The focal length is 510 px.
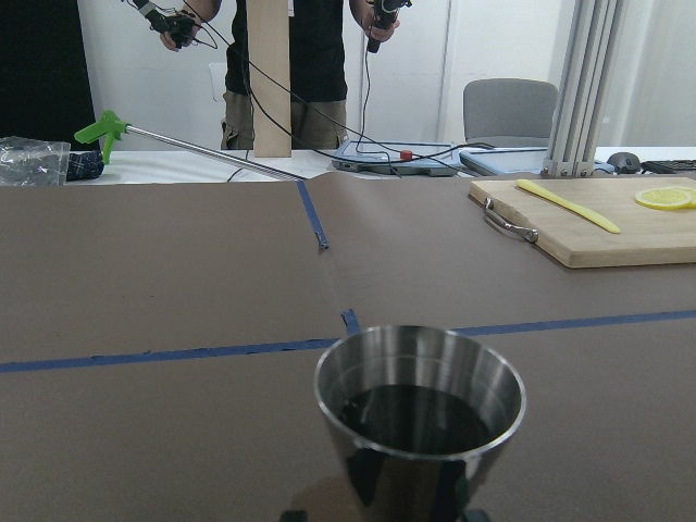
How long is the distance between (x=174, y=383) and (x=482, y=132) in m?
2.171

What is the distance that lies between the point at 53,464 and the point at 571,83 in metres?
0.715

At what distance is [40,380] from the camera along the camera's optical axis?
297mm

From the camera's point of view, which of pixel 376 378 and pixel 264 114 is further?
pixel 264 114

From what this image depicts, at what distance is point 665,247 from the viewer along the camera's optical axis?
466 millimetres

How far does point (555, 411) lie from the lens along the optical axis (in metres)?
0.284

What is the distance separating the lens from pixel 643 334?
1.186ft

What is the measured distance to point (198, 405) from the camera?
281 millimetres

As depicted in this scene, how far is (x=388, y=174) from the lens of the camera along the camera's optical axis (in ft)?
3.770

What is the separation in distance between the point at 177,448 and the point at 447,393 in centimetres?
14.6

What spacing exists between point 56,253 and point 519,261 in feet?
1.398

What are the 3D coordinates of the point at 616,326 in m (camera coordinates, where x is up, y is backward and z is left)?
(-0.046, -0.370, -0.196)

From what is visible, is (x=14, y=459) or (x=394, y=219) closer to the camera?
(x=14, y=459)

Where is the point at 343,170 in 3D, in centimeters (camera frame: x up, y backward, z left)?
(21.9, -118.0, 1.3)

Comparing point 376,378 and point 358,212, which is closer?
point 376,378

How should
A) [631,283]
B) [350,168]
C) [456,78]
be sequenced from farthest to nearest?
[456,78]
[350,168]
[631,283]

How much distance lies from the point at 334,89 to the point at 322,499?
1.507m

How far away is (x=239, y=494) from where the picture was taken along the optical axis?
0.750 feet

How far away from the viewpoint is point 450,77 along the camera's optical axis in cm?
256.3

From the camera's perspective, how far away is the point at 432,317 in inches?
14.81

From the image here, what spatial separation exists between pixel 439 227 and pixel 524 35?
7.919 feet

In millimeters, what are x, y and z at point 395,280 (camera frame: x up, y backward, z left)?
(-14, -431, -40)

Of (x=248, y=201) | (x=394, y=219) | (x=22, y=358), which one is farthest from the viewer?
(x=248, y=201)
